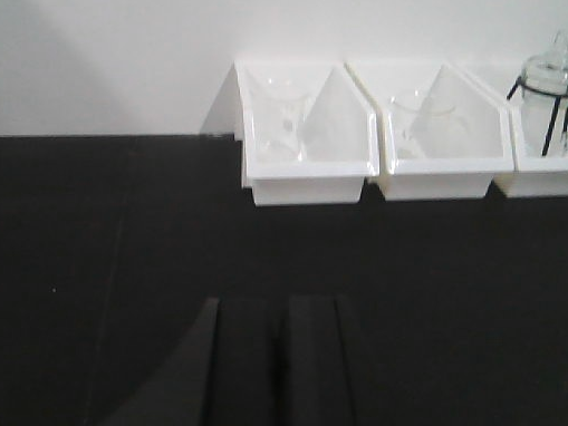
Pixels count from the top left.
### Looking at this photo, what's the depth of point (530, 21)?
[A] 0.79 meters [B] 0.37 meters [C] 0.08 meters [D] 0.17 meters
A

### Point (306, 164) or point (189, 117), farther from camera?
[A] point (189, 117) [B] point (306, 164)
A

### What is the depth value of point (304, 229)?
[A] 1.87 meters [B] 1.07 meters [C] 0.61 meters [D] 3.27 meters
C

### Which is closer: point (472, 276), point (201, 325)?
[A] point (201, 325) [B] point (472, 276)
A

